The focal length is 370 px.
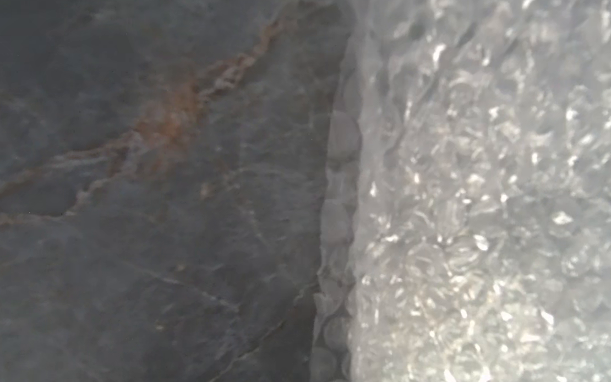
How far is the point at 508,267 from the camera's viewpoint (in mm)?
88

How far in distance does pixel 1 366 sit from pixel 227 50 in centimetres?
8.6

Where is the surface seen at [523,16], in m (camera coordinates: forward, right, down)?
(0.074, 0.045, -0.034)

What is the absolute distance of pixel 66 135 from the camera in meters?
0.084

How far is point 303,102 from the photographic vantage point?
3.35 inches

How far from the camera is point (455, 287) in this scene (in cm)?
9.1

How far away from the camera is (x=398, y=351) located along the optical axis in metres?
0.097

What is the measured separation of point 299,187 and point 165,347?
0.050 metres

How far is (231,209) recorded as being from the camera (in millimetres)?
89

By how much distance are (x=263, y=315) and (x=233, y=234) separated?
0.070 ft

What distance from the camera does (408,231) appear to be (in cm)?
9.0

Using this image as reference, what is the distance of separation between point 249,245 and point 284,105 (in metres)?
0.032

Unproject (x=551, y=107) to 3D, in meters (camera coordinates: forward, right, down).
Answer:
(0.077, 0.054, -0.017)

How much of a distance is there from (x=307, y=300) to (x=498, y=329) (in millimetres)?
52

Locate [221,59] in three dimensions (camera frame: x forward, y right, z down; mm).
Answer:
(83, -17, -26)

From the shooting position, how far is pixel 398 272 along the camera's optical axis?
0.092 metres

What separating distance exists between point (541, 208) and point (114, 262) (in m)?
0.101

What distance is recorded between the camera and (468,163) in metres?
0.083
